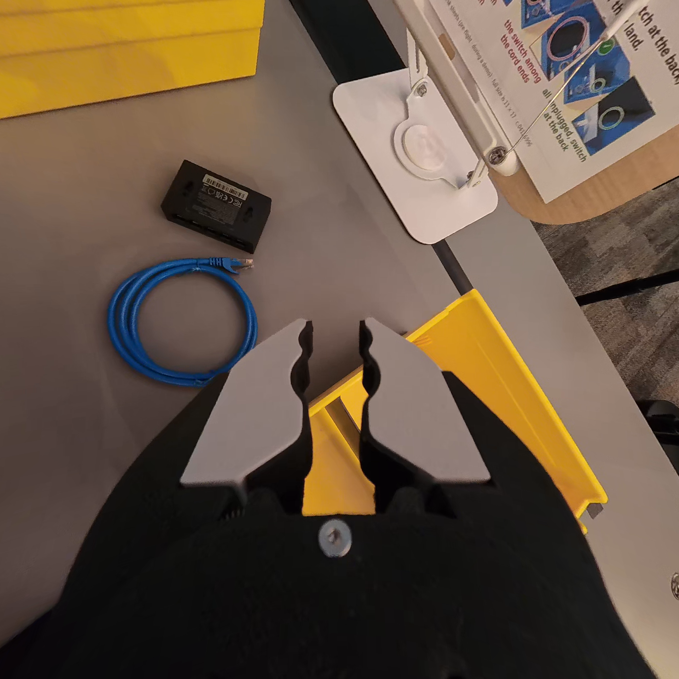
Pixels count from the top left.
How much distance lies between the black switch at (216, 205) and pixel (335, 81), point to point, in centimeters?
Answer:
24.2 centimeters
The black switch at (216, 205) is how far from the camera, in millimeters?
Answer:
263 millimeters
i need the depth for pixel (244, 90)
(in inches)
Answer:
12.4 inches
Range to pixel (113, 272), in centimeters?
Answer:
25.1 centimeters
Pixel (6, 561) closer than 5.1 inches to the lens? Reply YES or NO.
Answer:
NO
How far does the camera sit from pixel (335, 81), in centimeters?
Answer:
35.4 centimeters
